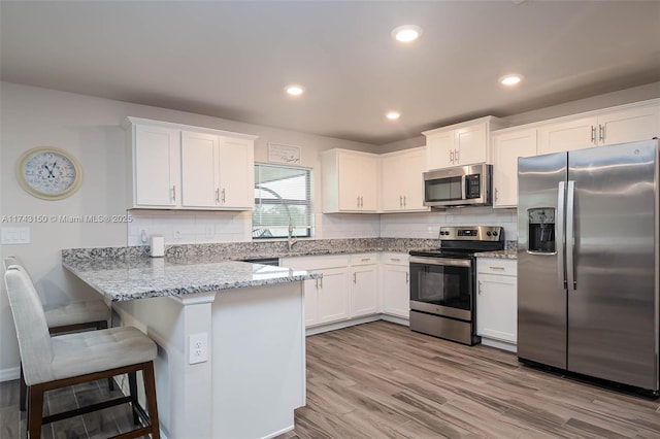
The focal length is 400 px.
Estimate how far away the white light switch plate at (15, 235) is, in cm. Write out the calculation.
Endpoints: (0, 235), (30, 235)
True size ≈ 23.6 cm
Apparent size = 30 − 0 = 30 px
Depth = focal length × true size / apparent size = 400 × 23.6 / 30 = 314.7 cm
